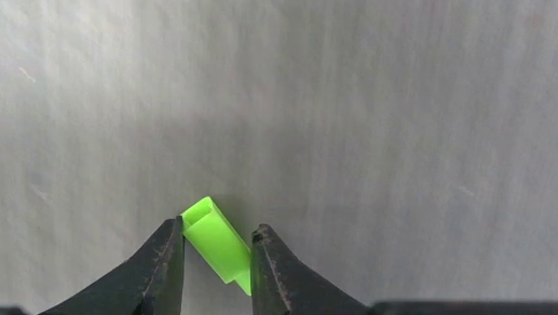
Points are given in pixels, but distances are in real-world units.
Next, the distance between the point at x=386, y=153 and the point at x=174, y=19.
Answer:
It comes to 3.1 inches.
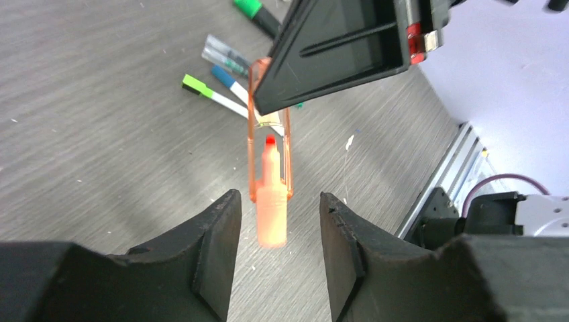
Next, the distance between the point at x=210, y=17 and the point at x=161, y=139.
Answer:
It comes to 6.9 inches.
